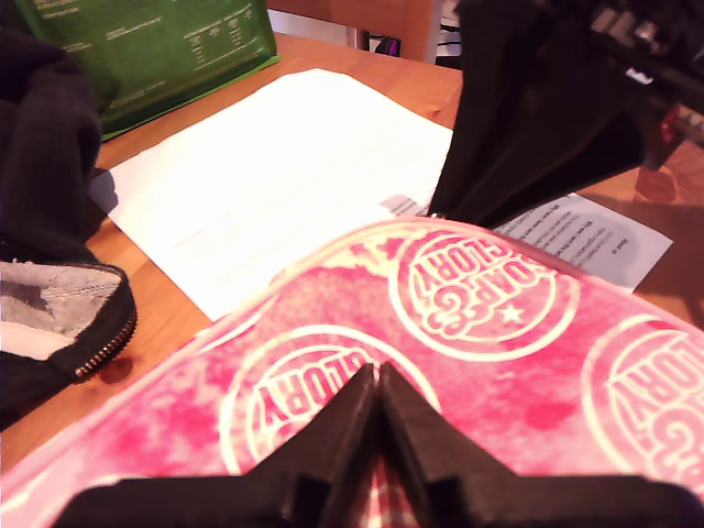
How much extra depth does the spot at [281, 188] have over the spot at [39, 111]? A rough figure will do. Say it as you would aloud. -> sixty-five millimetres
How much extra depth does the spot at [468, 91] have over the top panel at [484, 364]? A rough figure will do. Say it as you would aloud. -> fifty millimetres
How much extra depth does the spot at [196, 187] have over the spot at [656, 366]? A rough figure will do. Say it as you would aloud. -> two hundred two millimetres
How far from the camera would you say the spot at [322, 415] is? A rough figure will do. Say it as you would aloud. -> one hundred one millimetres
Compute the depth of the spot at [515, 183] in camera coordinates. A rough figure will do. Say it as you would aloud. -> one hundred seventy-one millimetres
